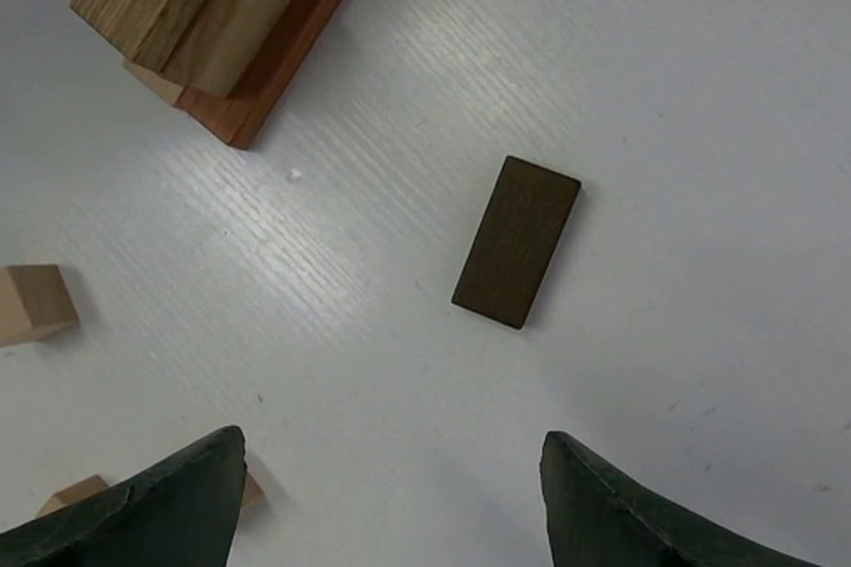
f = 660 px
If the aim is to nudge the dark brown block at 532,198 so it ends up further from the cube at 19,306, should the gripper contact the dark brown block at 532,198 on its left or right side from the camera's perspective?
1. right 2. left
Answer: 2
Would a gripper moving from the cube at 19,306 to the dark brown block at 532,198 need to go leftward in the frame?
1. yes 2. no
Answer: 2
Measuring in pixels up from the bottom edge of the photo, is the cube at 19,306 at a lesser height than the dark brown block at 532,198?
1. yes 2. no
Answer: 1
